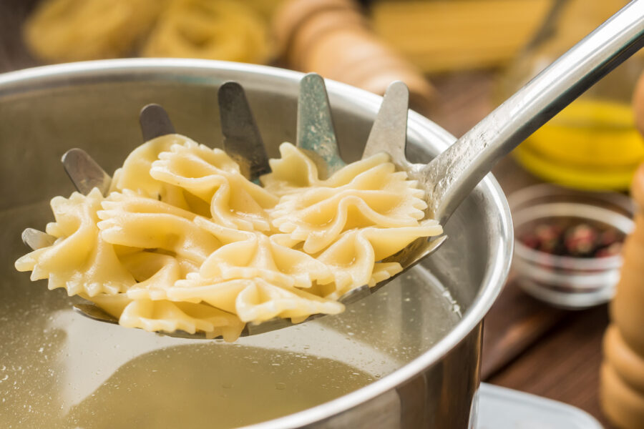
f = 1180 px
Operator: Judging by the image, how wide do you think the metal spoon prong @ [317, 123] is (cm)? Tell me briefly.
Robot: Somewhere near 1.2 cm.
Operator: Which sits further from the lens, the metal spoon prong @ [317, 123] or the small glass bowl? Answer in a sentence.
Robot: The small glass bowl is more distant.
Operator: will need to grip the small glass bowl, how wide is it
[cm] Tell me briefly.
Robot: About 5.3 cm.
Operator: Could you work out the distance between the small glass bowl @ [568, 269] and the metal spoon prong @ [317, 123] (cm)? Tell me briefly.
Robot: Roughly 16.7 cm.
